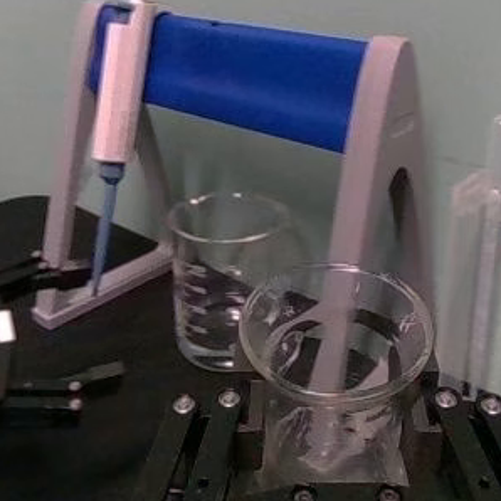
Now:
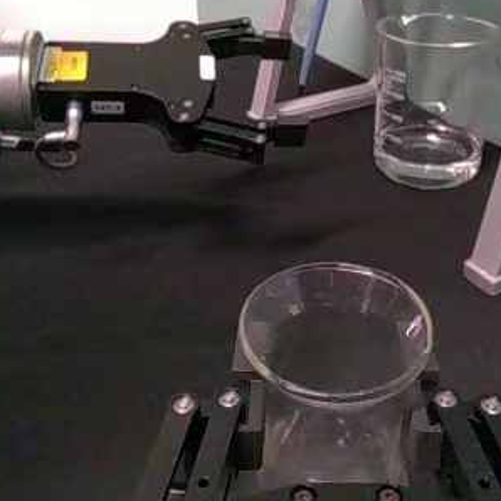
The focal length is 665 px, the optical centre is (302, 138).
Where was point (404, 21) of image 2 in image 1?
[193, 203]
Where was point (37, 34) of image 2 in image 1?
out of view
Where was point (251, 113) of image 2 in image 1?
[38, 312]
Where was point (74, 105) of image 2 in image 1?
out of view
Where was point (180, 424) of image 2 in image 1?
on the gripper
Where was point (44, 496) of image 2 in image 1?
out of view
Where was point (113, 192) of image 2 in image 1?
out of view
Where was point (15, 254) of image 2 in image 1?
out of view
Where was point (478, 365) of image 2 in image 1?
out of view
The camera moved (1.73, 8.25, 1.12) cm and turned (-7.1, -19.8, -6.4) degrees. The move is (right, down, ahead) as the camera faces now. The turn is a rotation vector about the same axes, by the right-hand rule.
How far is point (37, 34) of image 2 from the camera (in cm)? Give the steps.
Same point in image 1: out of view, so can't triangulate
Depth ≈ 36.5 cm
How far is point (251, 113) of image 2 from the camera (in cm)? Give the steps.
Same point in image 1: (38, 312)
Lens distortion: small
With the camera's turn undone = (38, 312) rotated by (7.1, 19.8, 6.4) degrees = (272, 201)
Shift in y = 201 - 113 = 88 px
Pixels from centre = 201 - 138 = 63 px
Depth = (focal length * move down - pixels from centre * move ahead) / shift = (665 * 8.25 - 63 * 1.12) / 88 = (5486.25 - 70.56) / 88 = 5415.69 / 88 = 61.5 cm
